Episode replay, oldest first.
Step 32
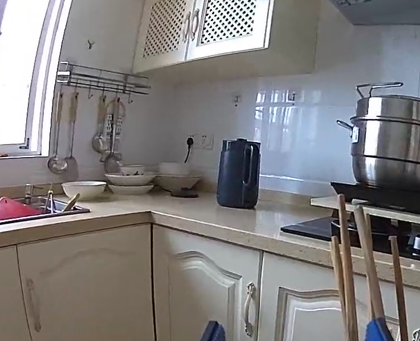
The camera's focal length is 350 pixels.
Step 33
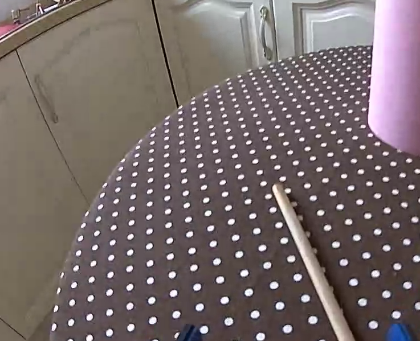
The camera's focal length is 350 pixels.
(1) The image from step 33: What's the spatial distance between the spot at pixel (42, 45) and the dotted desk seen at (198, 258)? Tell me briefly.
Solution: roughly 79 cm
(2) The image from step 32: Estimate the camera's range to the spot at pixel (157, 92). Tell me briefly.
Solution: Estimated at 170 cm.
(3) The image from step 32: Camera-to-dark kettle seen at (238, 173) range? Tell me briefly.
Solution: Maybe 115 cm.
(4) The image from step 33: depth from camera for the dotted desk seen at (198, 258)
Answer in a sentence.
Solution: Its depth is about 18 cm.
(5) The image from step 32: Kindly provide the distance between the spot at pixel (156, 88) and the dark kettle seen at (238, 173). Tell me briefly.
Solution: About 78 cm.
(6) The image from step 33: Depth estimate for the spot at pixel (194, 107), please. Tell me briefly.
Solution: About 31 cm from the camera.
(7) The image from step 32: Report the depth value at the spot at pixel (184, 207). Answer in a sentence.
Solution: The camera is 116 cm from the spot at pixel (184, 207).
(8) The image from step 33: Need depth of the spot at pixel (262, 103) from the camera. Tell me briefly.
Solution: Roughly 29 cm from the viewpoint.
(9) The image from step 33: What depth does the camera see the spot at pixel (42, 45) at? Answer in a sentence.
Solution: The spot at pixel (42, 45) sits about 75 cm away.
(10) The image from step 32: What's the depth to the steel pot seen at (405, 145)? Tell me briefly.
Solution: Maybe 75 cm.
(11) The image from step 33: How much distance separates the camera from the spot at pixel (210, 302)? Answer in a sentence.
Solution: I'd say 16 cm.
